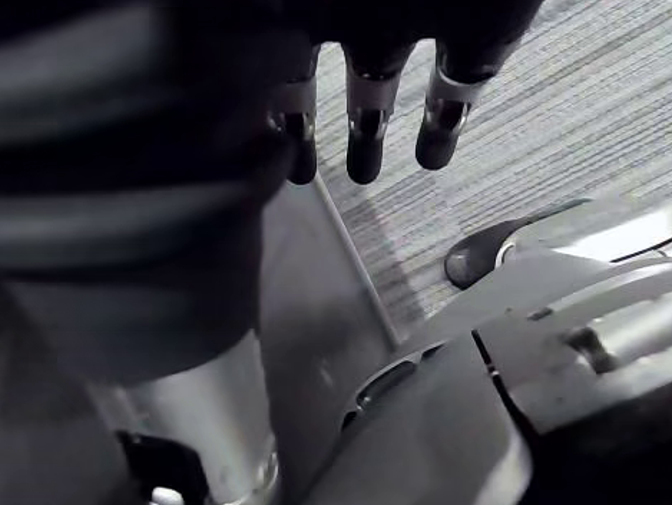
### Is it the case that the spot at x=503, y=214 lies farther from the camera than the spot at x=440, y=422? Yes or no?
yes

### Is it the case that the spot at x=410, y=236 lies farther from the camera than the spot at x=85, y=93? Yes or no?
yes

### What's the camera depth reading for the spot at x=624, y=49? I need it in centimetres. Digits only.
53.0

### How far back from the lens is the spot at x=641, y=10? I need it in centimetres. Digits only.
52.6

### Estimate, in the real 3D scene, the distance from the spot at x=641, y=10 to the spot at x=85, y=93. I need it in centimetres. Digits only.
66.9

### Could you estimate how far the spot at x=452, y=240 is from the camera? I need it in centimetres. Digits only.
57.9

